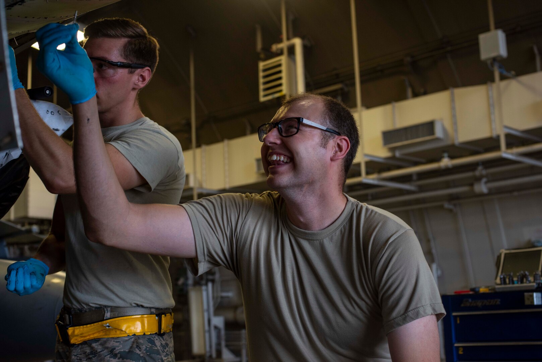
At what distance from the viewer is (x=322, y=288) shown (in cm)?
153

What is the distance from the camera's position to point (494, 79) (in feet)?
19.3

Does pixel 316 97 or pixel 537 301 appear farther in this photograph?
pixel 537 301

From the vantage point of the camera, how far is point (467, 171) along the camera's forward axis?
660cm

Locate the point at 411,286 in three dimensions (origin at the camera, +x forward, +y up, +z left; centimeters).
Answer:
(137, -27, -36)

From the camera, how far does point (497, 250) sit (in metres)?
6.77

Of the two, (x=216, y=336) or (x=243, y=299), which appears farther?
(x=216, y=336)

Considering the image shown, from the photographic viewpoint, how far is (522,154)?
5895 millimetres

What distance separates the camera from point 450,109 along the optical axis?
5.64m

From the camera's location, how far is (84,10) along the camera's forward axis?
4.46 ft

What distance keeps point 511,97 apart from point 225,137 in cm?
442

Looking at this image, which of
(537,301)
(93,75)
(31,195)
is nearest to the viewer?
(93,75)

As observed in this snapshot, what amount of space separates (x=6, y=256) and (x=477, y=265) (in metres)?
5.70

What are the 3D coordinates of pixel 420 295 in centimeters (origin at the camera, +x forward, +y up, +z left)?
(135, -29, -38)

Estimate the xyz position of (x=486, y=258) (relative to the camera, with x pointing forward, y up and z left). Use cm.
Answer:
(683, -100, -278)

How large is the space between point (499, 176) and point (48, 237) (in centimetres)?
598

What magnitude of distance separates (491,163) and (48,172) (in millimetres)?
6159

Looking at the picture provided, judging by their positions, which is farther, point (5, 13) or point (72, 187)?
point (72, 187)

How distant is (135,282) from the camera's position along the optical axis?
1.60 metres

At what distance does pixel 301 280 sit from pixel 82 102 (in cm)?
78

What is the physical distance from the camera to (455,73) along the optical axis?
6516 mm

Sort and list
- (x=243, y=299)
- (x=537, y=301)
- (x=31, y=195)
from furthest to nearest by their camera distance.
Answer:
(x=31, y=195)
(x=537, y=301)
(x=243, y=299)

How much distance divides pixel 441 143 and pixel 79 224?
4702 mm
